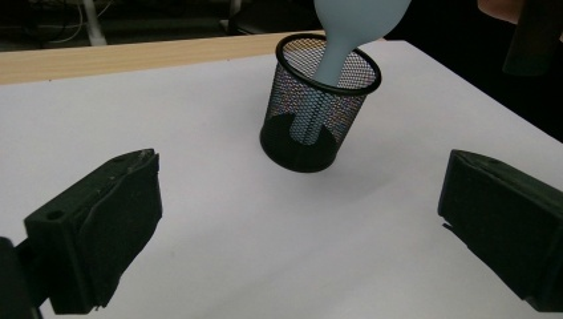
So how far away from us is the point at x=189, y=173 in this picture?
~25.0cm.
how far is the point at x=53, y=176 from the point at x=117, y=225 in real life
~20.5cm.
please estimate depth for the point at x=438, y=287
~22.8cm.
